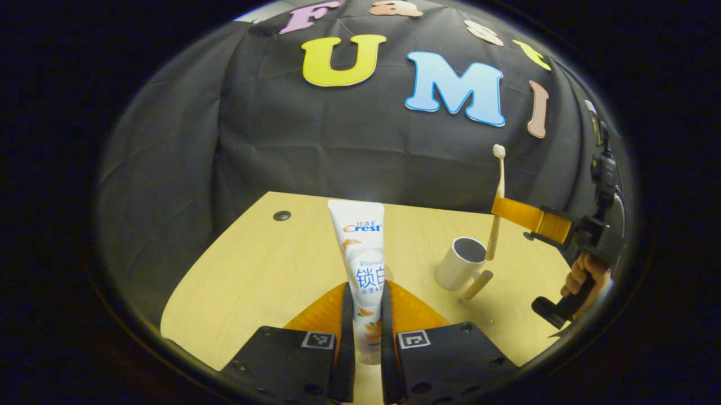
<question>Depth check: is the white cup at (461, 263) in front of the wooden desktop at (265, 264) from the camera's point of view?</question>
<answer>Yes.</answer>
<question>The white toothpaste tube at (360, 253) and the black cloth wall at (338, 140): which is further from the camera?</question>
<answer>The black cloth wall.</answer>
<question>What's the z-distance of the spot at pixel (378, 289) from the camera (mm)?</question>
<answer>114 mm.</answer>
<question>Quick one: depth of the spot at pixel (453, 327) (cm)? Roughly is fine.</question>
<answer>6 cm.</answer>
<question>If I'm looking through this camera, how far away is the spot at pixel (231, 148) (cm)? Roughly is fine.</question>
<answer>77 cm.</answer>
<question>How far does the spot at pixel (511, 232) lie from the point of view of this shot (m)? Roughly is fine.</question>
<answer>0.55 m.</answer>
